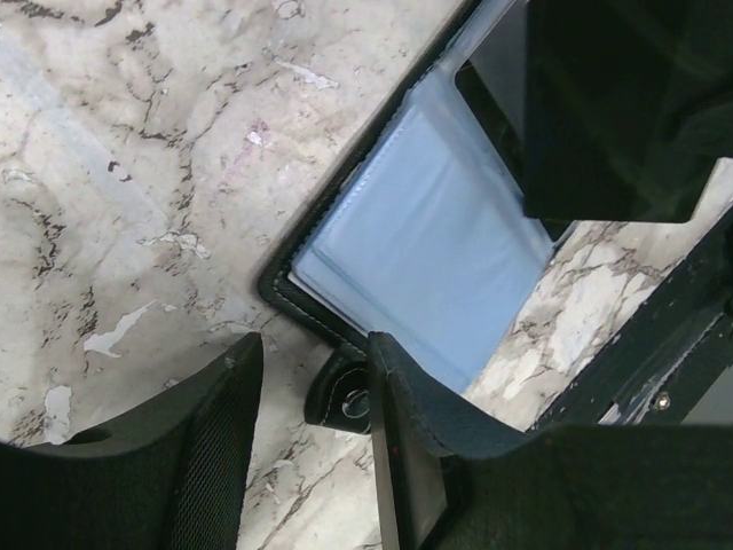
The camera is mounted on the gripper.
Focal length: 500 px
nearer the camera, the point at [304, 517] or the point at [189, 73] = point at [189, 73]
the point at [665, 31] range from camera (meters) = 0.13
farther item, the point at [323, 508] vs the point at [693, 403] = point at [693, 403]
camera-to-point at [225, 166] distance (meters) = 0.13
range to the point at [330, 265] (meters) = 0.15
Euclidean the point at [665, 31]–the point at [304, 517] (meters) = 0.19
